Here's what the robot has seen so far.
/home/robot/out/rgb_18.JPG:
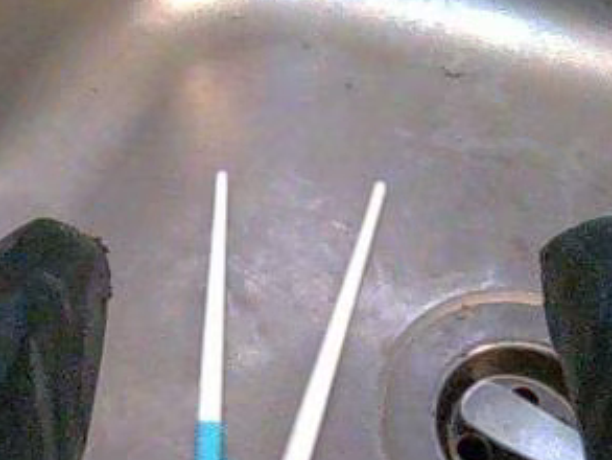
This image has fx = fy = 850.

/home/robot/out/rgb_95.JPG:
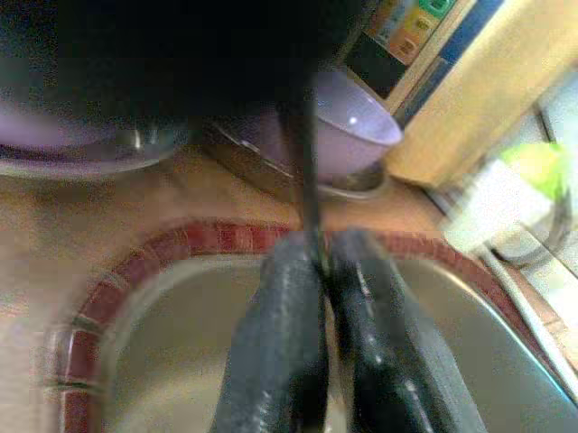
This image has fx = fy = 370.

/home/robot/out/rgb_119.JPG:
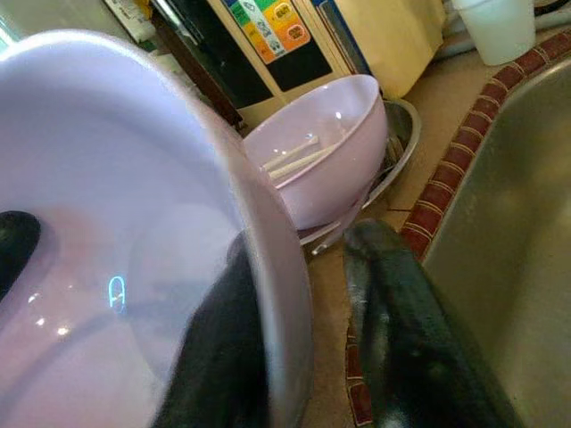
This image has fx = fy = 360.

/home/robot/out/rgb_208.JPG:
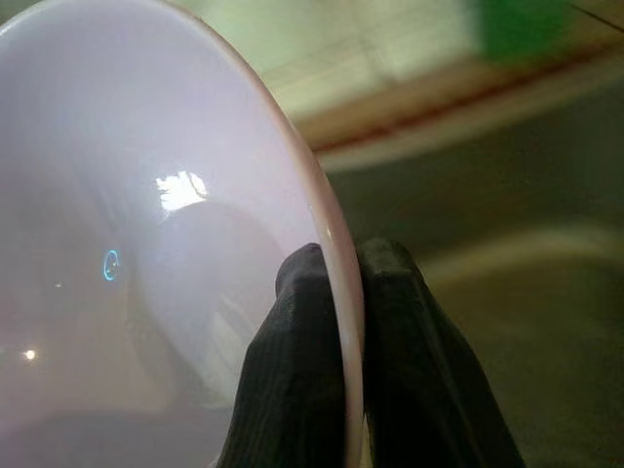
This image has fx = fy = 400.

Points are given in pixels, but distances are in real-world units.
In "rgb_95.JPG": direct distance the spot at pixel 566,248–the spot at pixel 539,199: 9.9 centimetres
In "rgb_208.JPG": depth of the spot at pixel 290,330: 6.1 centimetres
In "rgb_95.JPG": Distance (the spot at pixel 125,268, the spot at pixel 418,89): 26.0 centimetres
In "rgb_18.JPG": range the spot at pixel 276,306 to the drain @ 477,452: 7.4 centimetres
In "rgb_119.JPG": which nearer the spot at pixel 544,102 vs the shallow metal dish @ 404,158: the shallow metal dish @ 404,158
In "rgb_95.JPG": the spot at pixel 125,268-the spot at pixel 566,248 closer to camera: the spot at pixel 125,268
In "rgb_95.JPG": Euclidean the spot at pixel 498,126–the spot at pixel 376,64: 13.8 centimetres
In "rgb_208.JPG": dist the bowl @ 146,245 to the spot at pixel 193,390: 5.0 centimetres
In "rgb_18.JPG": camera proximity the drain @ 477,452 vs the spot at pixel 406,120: the drain @ 477,452
